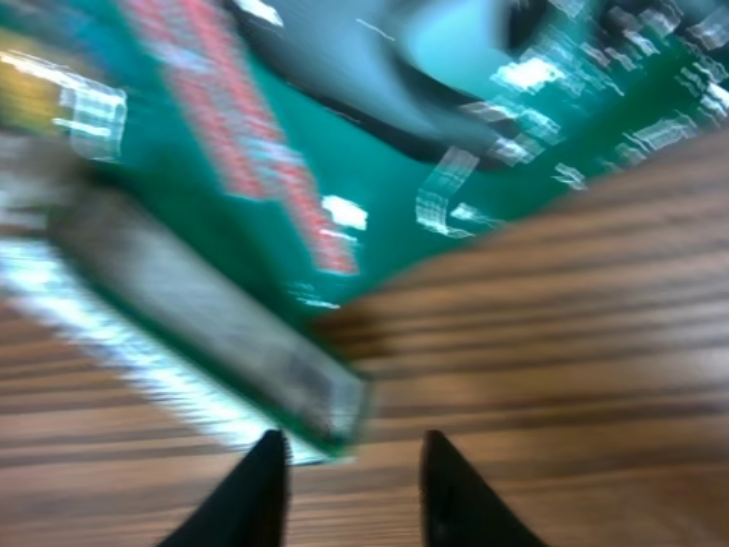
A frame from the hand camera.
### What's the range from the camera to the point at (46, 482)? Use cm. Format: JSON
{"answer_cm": 18.2}

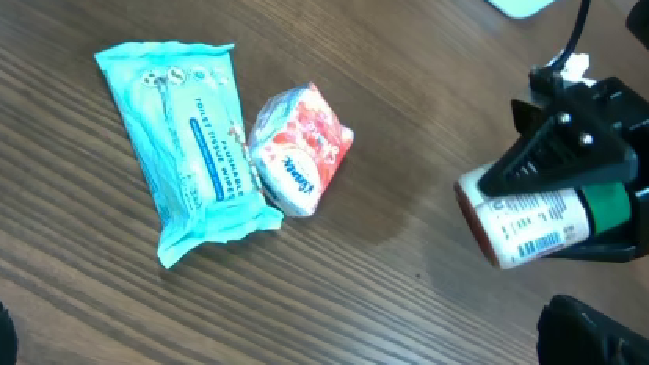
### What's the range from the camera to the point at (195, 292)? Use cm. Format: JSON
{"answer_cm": 29.0}

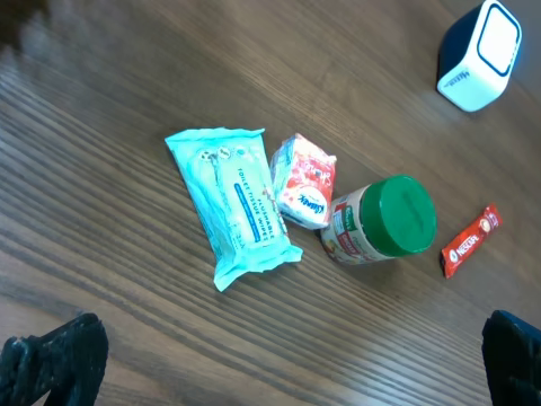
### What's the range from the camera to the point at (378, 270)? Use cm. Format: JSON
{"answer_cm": 37.1}

